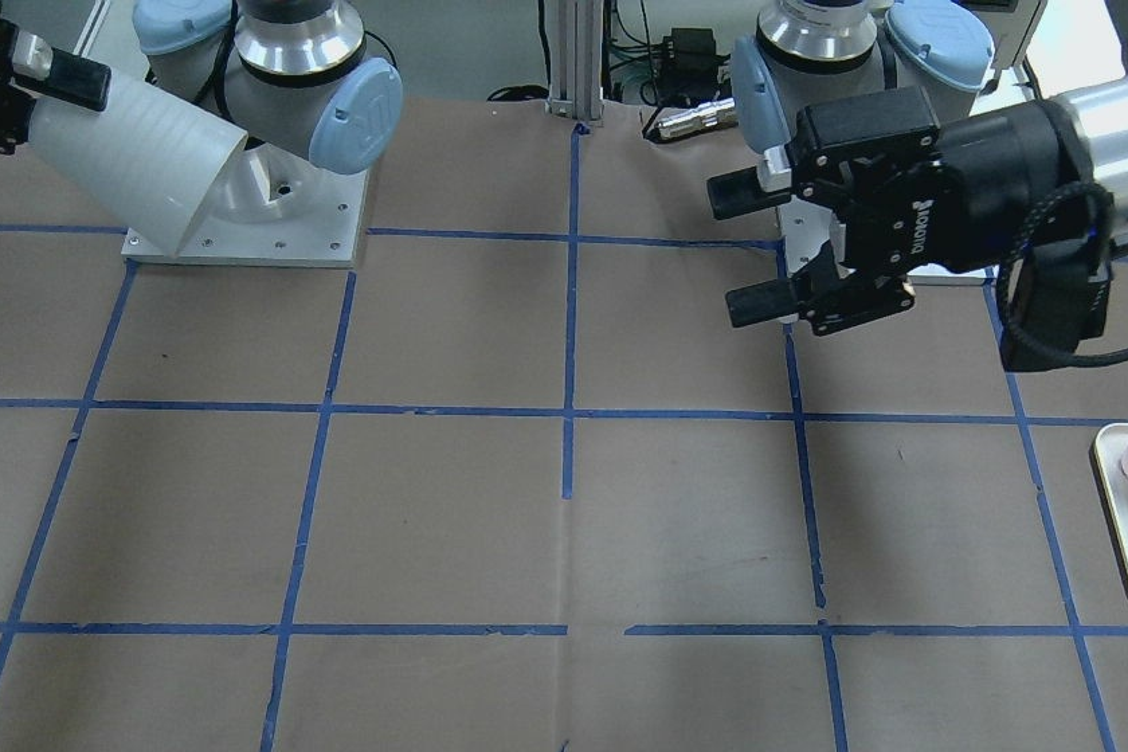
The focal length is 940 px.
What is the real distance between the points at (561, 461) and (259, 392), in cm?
32.1
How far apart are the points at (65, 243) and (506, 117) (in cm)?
53.1
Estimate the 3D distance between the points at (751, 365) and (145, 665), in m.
0.654
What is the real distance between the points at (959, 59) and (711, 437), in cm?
44.1
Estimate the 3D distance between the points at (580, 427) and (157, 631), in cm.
43.3
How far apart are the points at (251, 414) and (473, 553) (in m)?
0.280
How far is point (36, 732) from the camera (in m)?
0.786
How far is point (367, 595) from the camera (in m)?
0.861
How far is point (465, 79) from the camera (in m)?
2.260
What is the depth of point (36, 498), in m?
0.894
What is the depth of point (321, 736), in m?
0.796
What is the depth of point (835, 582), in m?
0.890
